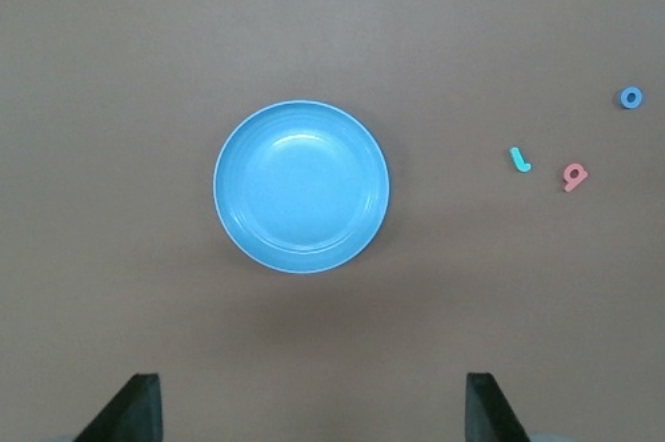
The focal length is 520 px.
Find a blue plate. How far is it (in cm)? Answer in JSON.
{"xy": [300, 176], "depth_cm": 59.7}
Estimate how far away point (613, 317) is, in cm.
64.2
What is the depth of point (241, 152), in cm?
58.5
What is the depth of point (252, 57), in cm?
58.0
